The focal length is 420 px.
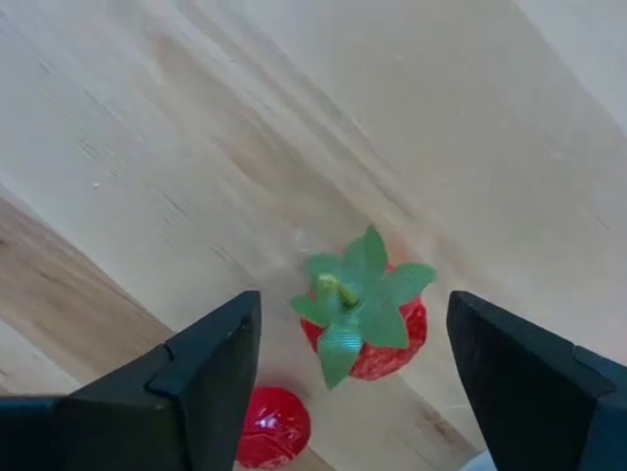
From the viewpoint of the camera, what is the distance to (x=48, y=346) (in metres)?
0.149

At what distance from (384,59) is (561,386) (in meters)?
0.082

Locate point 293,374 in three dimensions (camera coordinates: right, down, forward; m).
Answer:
(-0.007, 0.046, 0.140)

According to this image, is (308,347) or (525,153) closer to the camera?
(525,153)

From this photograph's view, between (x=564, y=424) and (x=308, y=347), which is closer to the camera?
(x=564, y=424)

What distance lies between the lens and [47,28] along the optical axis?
11.3cm

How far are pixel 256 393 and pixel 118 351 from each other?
0.166 feet

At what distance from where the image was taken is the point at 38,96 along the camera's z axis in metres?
0.120

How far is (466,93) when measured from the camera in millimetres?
105

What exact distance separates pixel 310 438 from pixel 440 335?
6.0cm

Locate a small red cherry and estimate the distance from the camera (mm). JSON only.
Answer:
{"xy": [271, 428], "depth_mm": 129}

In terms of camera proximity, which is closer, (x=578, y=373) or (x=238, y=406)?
(x=578, y=373)

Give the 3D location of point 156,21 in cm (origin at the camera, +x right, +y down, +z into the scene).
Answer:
(-4.0, -5.5, 10.9)

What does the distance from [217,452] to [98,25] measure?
0.352ft

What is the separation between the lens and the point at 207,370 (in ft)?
0.226

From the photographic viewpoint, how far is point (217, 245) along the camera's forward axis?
0.128m

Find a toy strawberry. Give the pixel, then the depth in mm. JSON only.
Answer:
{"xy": [363, 331], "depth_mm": 98}

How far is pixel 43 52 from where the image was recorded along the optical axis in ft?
0.378

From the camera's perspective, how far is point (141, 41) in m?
0.111
